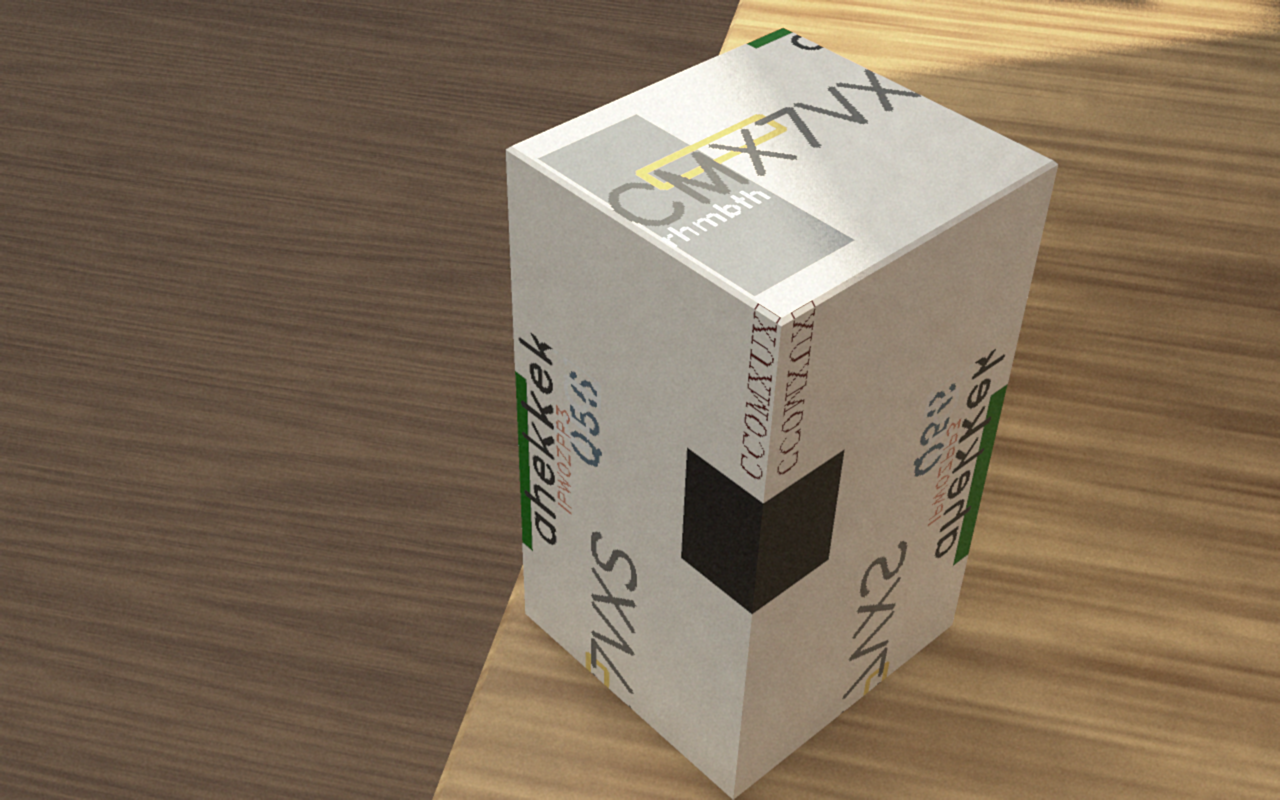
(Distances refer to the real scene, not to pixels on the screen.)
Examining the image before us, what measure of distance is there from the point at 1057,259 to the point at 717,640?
0.738ft

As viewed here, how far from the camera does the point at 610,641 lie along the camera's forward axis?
0.33 metres

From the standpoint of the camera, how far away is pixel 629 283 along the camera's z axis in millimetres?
262

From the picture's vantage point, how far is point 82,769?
120.9 centimetres

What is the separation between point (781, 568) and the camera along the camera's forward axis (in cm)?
27.8

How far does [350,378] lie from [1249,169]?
1.18m

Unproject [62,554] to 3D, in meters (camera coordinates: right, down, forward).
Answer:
(-0.519, 0.139, 1.383)

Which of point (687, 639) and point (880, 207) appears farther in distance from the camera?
point (687, 639)

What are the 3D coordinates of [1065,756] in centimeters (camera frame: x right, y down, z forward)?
(9.1, 7.6, 32.7)

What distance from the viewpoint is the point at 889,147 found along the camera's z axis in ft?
0.90

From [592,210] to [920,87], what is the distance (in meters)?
0.31

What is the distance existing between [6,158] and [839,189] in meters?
1.83

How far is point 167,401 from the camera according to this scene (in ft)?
5.07

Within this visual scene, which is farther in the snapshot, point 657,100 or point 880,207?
point 657,100

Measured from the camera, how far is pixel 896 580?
0.32 m

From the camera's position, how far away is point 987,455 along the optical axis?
318 millimetres

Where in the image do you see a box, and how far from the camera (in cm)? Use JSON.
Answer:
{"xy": [760, 385], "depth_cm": 24.7}
